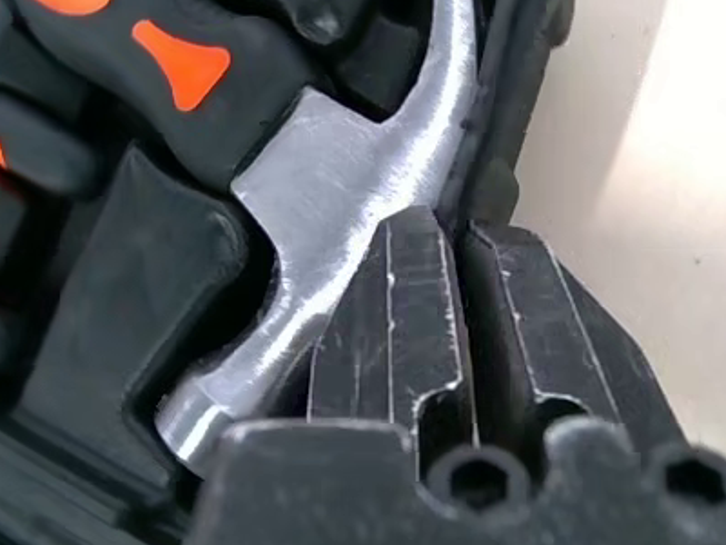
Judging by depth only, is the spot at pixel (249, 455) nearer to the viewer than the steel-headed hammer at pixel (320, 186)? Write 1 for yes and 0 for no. 1
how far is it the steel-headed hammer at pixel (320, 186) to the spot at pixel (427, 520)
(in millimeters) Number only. 72
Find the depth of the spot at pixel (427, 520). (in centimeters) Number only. 4.7
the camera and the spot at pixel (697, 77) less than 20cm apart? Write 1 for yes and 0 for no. 1
